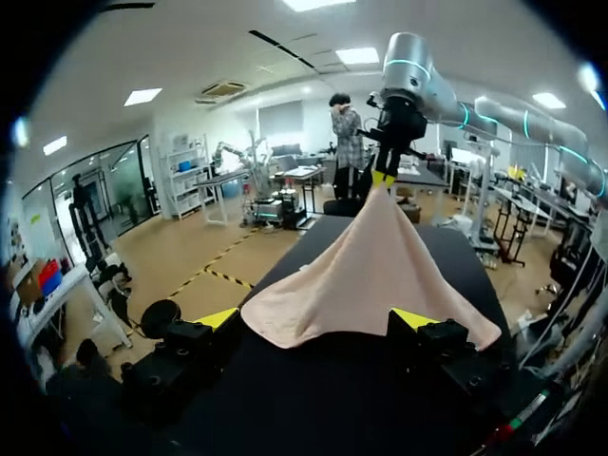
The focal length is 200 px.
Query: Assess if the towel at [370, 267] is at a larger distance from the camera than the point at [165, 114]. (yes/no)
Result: no
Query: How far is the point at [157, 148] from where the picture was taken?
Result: approximately 297cm
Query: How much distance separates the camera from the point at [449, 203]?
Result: approximately 322cm
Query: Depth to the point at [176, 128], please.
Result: approximately 319cm
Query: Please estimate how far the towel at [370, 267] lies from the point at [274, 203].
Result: approximately 253cm
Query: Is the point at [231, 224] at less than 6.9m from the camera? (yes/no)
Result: yes
